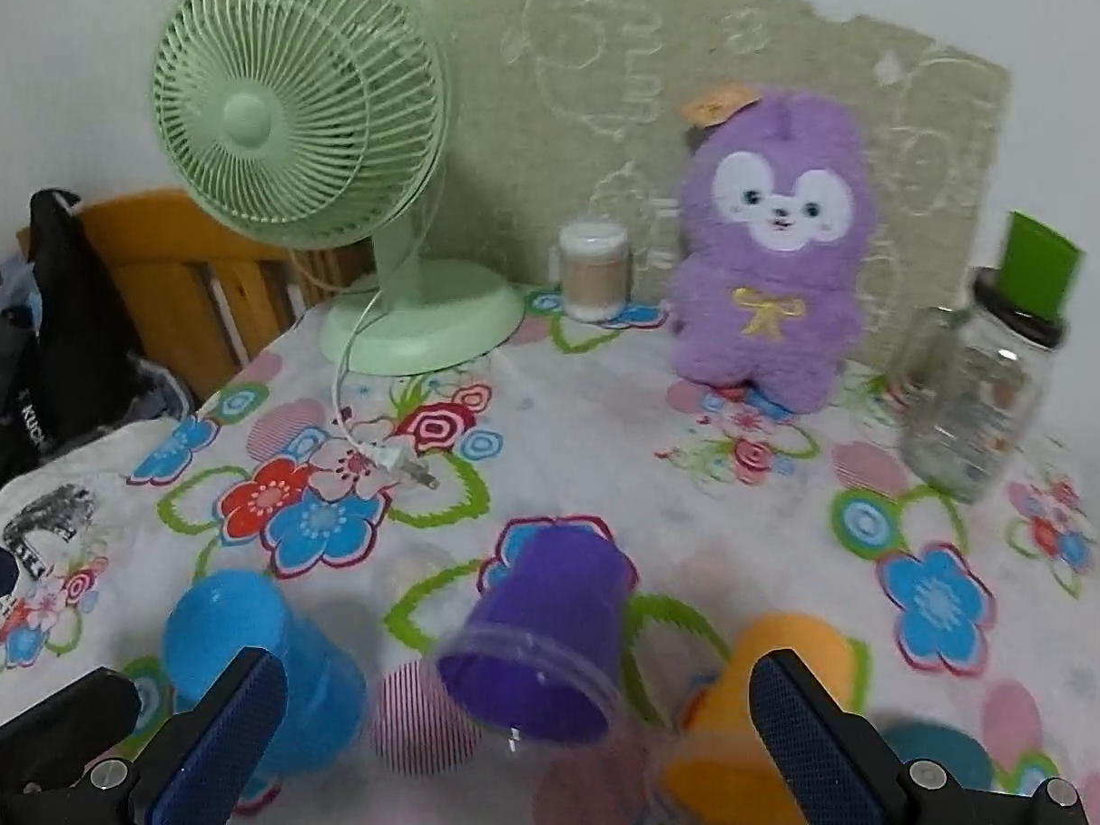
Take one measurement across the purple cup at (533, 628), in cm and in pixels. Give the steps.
Real span ~ 9.1 cm
Edge pixels: (522, 739), (543, 529)
Apparent span = sqrt((543 - 522)**2 + (739 - 529)**2) = 211 px
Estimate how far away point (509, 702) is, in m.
0.22
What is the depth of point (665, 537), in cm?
28.9
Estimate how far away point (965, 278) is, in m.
0.31
